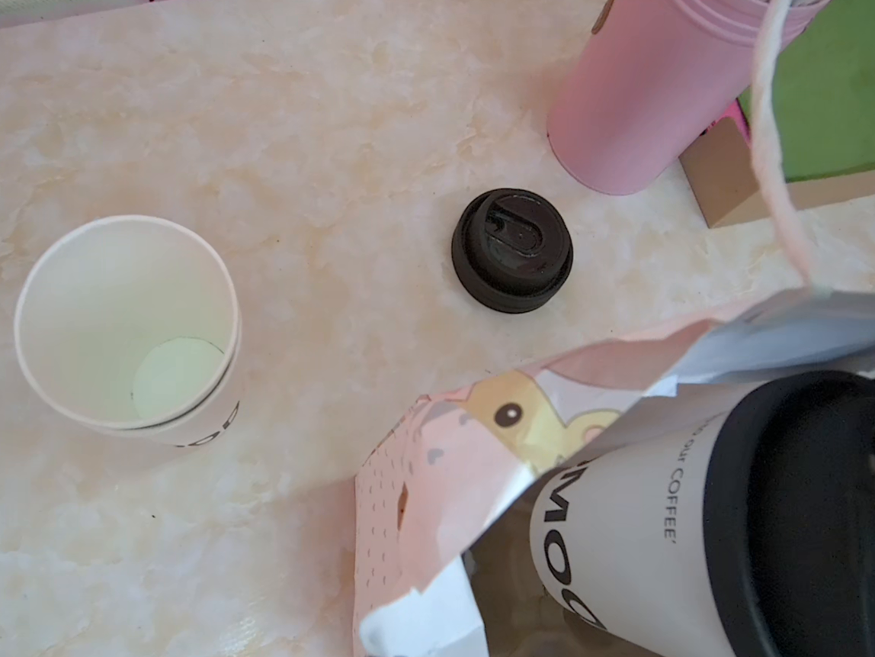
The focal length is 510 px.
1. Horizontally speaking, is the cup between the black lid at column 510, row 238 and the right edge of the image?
no
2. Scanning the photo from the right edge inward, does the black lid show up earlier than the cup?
yes
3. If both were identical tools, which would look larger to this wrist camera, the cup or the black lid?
the cup
